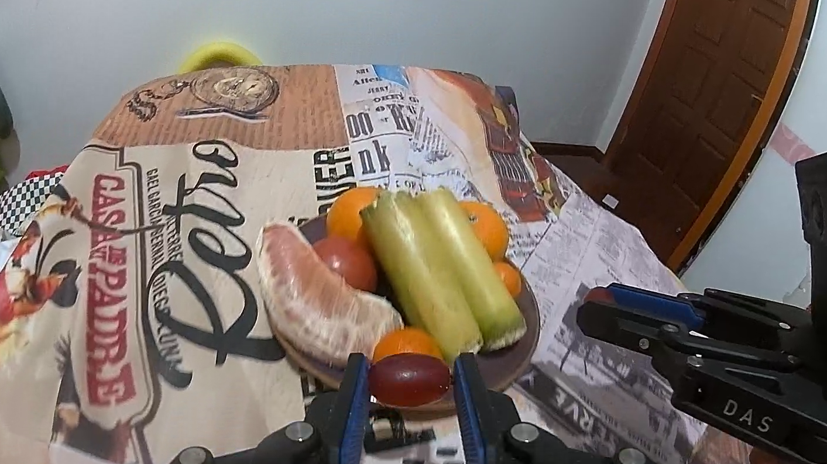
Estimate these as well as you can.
Looking at the tomato and the newspaper-print cloth, the one further back is the newspaper-print cloth.
In the real world, the longest dimension of the tomato is about 1.7 in.
When the small dark red fruit and the brown plate are compared by distance to the camera, the closer is the small dark red fruit.
